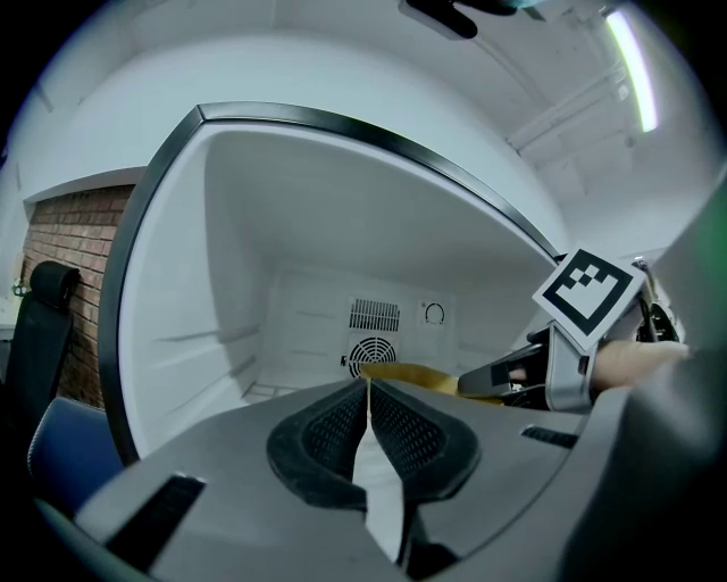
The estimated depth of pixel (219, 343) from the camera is 11 centimeters.
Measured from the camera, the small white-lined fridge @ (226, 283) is 11 centimeters away.
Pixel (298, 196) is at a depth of 10 centimeters.
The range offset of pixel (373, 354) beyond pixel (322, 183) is 19 centimeters.
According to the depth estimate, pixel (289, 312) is 25 centimeters from the camera.
